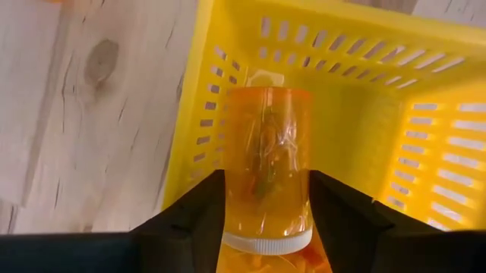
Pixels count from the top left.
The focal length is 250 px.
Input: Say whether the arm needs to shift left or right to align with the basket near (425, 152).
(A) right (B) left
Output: A
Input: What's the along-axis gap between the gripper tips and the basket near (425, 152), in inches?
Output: 0.6 inches.
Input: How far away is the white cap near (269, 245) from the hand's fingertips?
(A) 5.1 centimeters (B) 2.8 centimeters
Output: B
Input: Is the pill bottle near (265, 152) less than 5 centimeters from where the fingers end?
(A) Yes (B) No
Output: A
